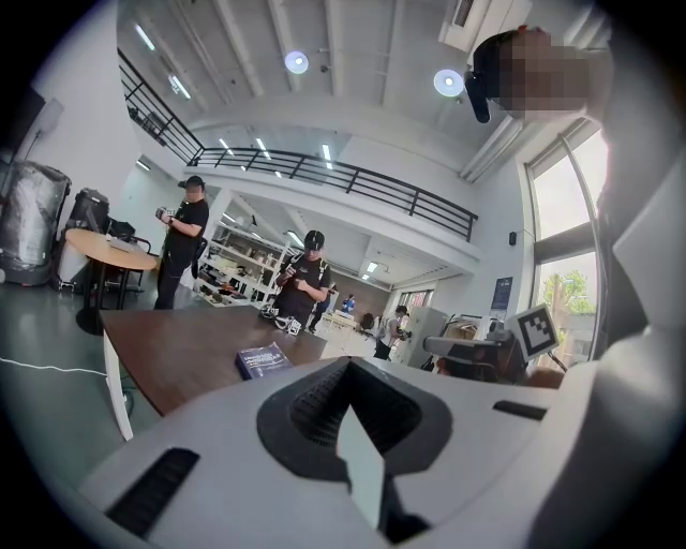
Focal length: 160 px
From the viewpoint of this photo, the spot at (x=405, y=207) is 285 cm away.
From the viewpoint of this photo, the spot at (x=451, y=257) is 249 cm away.
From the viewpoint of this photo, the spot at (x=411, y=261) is 400 cm away.
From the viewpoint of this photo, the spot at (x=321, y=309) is 441 cm away.
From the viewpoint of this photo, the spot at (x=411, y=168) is 298 cm away.
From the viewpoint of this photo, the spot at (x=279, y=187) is 272 cm away.
